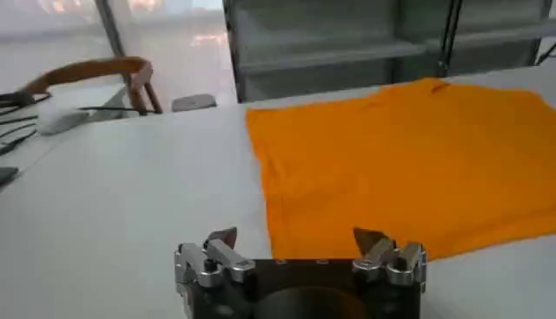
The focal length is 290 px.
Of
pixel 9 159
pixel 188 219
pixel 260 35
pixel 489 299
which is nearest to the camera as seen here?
pixel 489 299

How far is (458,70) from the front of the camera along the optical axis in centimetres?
164.2

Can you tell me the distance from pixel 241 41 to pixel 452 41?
103.2cm

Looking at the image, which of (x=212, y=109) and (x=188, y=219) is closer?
(x=188, y=219)

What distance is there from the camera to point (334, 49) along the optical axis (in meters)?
1.405

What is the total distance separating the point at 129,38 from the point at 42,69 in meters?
0.583

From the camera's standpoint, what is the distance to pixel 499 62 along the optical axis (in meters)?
1.710

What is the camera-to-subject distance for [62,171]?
471 mm

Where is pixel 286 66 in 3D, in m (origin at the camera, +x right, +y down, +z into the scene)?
(0.033, -0.443, 1.310)

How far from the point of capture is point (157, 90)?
187.3 centimetres

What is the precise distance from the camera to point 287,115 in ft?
1.914

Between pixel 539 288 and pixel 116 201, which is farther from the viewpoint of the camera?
pixel 116 201

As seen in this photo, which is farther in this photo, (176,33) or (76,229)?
(176,33)

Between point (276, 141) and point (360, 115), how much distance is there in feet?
0.600

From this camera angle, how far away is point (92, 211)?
1.216ft

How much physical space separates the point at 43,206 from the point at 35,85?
133.2 centimetres

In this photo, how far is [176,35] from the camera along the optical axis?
1.721m

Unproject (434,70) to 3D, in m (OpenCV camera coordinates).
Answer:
(0.748, -0.444, 1.366)

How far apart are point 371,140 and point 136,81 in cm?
121.3

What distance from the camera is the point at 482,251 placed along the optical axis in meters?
0.268

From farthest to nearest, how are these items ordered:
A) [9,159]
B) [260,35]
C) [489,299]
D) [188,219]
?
[260,35] → [9,159] → [188,219] → [489,299]

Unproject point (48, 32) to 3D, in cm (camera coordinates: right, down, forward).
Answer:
(-133.9, -75.9, 165.0)

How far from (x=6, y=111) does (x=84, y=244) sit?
74.2 cm
